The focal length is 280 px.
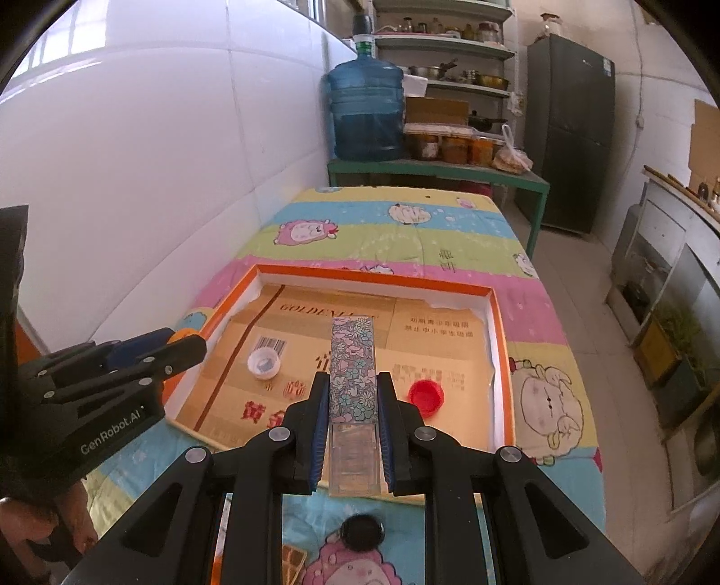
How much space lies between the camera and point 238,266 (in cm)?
41.3

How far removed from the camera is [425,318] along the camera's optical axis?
300 mm

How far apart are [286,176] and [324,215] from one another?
0.19 meters

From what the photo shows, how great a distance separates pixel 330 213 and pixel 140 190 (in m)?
0.38

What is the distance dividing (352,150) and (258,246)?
643 millimetres

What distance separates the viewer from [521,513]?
0.140 ft

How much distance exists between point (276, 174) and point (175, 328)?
42.3 cm

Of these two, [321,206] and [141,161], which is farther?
[321,206]

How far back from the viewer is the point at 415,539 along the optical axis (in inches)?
5.53

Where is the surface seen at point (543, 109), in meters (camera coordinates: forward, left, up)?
(1.130, -1.229, 1.295)

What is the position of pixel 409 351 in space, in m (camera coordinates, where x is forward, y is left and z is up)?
(0.264, -0.053, -0.042)

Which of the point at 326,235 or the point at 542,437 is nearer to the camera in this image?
the point at 542,437

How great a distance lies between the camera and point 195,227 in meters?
0.36

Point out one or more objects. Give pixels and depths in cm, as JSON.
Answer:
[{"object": "white cap", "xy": [264, 362], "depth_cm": 24.9}, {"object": "red cap", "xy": [425, 396], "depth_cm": 22.1}]

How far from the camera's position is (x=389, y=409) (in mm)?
93

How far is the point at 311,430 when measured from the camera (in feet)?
0.27

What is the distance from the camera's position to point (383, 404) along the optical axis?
0.317 ft

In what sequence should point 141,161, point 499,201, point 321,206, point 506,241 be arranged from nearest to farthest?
point 141,161
point 506,241
point 321,206
point 499,201
